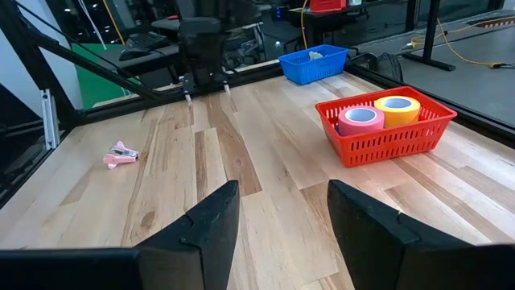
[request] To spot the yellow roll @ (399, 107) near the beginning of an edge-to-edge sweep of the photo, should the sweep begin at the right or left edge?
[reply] Right
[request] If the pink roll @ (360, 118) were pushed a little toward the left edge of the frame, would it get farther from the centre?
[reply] No
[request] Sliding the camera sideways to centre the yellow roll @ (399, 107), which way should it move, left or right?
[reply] Right
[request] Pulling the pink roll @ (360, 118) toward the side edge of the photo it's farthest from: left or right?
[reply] Left
